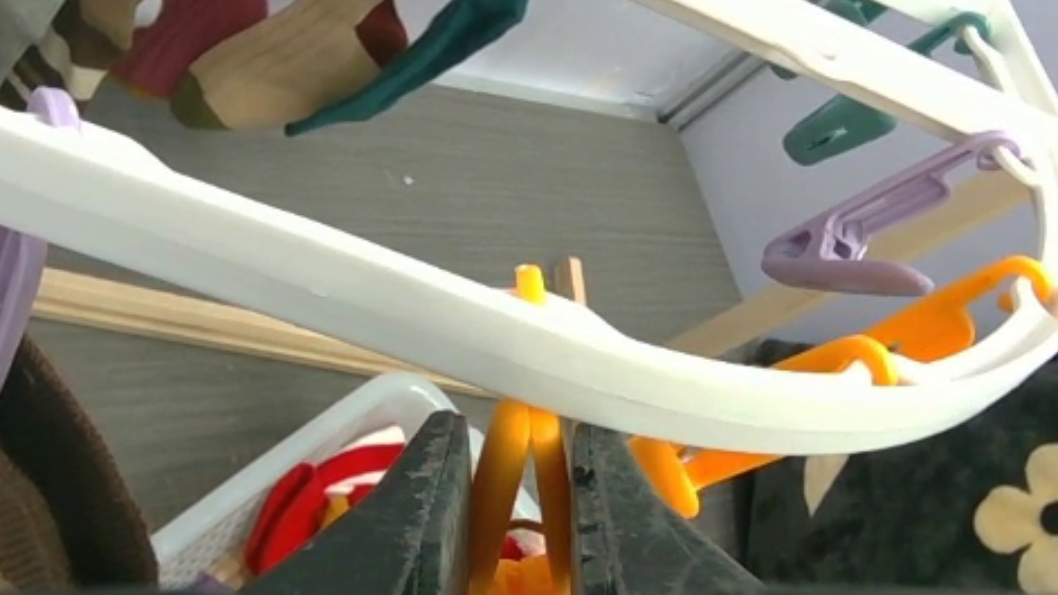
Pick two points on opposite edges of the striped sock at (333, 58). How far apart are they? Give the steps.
Real span ≈ 6.0 cm
Endpoints: (291, 5), (358, 89)
Span in pixels = √((358 - 291)² + (89 - 5)²) = 107 px
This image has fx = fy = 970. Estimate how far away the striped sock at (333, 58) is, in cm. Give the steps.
Distance = focal length × real span / span in pixels = 970 × 6.0 / 107 = 54.4 cm
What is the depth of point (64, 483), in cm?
15.7
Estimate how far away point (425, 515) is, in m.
0.101
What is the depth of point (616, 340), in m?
0.128
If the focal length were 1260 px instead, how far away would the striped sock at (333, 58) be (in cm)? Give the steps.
Distance = focal length × real span / span in pixels = 1260 × 6.0 / 107 = 70.7 cm
